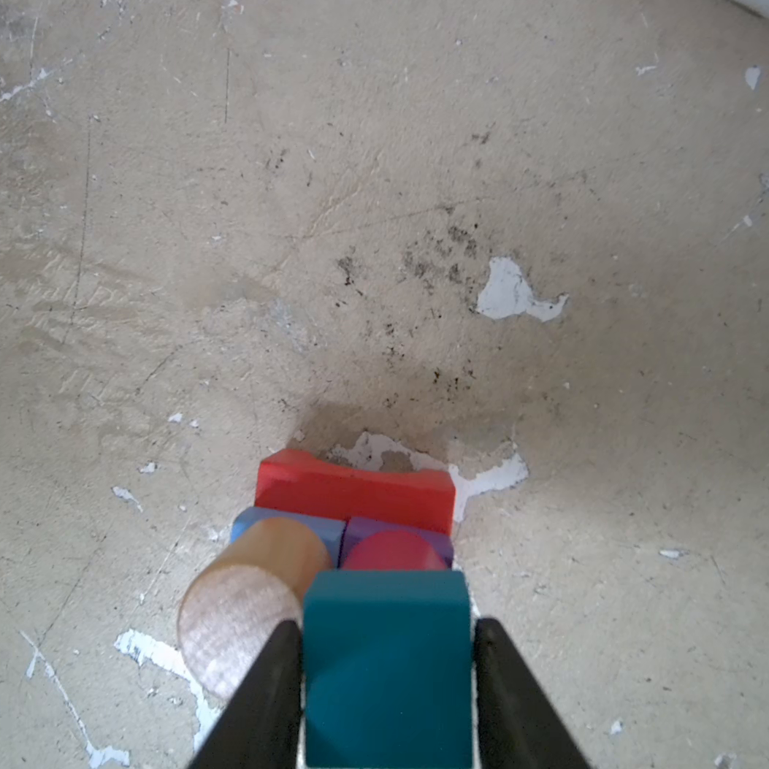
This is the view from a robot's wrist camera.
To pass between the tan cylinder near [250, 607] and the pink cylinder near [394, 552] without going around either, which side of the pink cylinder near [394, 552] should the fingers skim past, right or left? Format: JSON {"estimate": "left"}
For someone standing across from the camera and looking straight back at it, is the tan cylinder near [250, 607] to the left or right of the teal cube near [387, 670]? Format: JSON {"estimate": "right"}
